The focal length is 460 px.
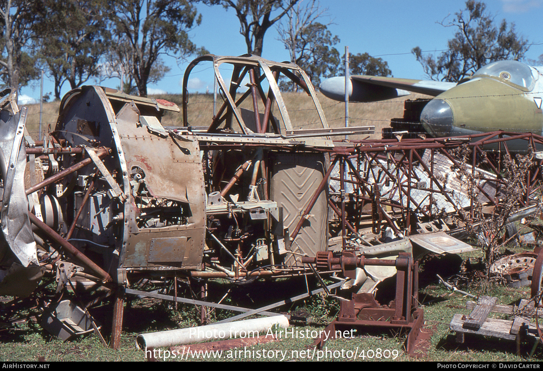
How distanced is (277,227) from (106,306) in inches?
118

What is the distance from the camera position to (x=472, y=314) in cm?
605

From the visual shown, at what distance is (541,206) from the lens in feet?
30.4

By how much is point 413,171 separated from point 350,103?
89.1 feet

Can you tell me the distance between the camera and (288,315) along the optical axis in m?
6.98

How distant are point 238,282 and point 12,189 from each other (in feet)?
11.1

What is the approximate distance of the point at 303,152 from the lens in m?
7.35

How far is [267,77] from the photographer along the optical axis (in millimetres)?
7406

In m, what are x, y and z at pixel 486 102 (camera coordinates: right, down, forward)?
(6.83, -2.65, 14.59)

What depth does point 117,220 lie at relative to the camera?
5391 mm

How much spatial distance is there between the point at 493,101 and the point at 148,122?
12.4 m

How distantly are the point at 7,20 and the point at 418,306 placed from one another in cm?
3226

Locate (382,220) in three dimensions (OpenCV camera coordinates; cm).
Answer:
(213, 68, 884)

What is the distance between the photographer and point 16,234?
482cm

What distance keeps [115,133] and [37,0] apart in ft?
104

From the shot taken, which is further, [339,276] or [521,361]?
[339,276]

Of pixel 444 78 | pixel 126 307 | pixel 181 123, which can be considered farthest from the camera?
pixel 444 78

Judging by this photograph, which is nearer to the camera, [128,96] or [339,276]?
[128,96]

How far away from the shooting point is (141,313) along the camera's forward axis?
23.8ft

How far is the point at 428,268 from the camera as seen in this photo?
964 centimetres

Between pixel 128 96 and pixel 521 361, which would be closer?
pixel 521 361

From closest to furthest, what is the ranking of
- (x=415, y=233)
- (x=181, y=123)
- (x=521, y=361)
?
(x=521, y=361) < (x=415, y=233) < (x=181, y=123)

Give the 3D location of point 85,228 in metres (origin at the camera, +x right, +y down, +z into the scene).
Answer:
(-2.59, 0.60, 6.41)
